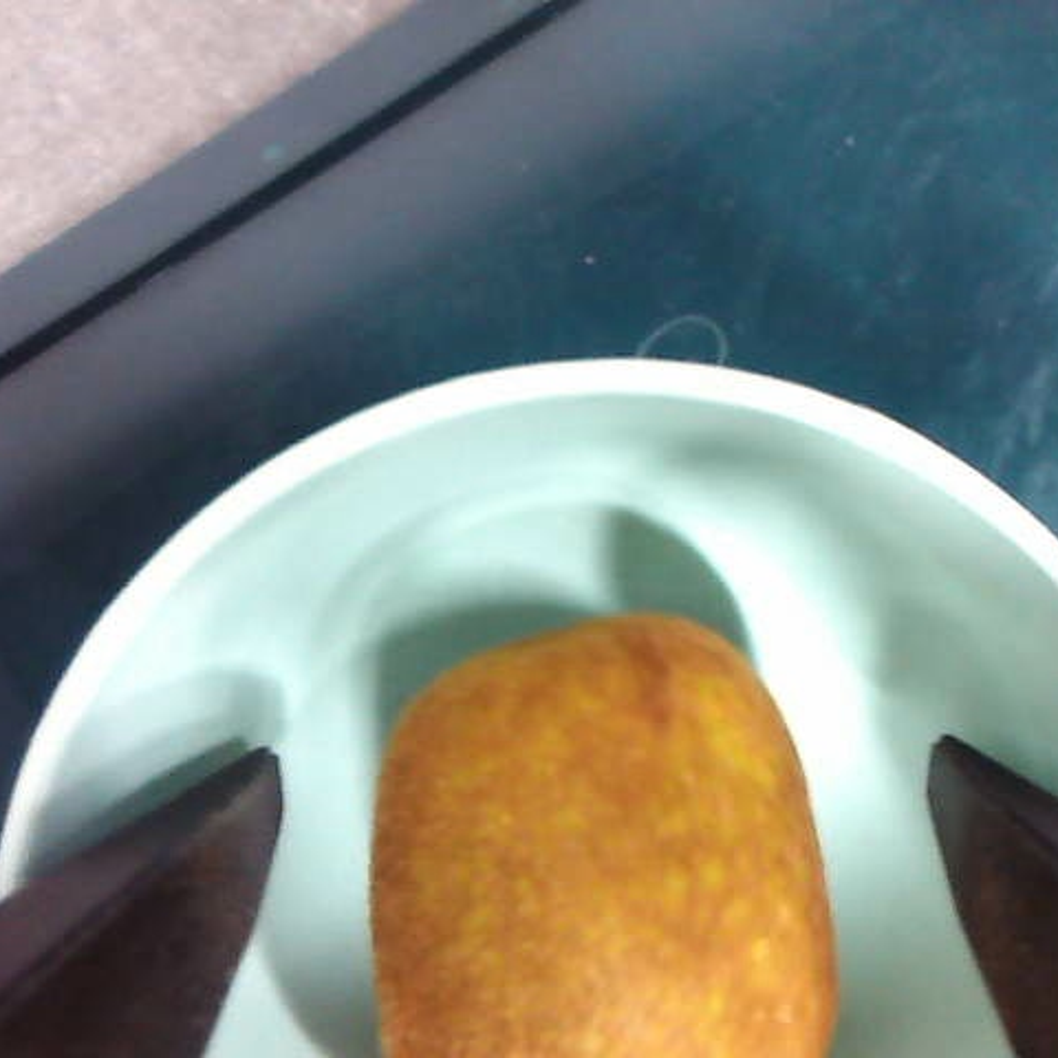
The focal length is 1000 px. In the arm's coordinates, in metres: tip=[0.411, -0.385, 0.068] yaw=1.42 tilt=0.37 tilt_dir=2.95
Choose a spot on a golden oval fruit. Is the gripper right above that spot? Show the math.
Golden oval fruit: pixel (607, 849)
Going straight down, the gripper lands at: (617, 769)
Offset right in the image ~ -0.002 m
Offset up in the image ~ -0.006 m
Image right, in the arm's axes = (cos(yaw), sin(yaw)) = (cos(1.42), sin(1.42)) = (0.150, 0.989)
Image up, in the arm's axes = (-sin(yaw), cos(yaw)) = (-0.989, 0.150)
Move = offset right * image right + offset up * image up = -0.002 * (0.150, 0.989) + (-0.006) * (-0.989, 0.150) = (0.006, -0.003) m
Goal = tip + move = (0.411, -0.385) + (0.006, -0.003) = (0.417, -0.388) m
Distance to move = sqrt(0.006**2 + (-0.003)**2) = 0.007 m
Lined up (within 0.02 m)? 0.007 < 0.02, so yes
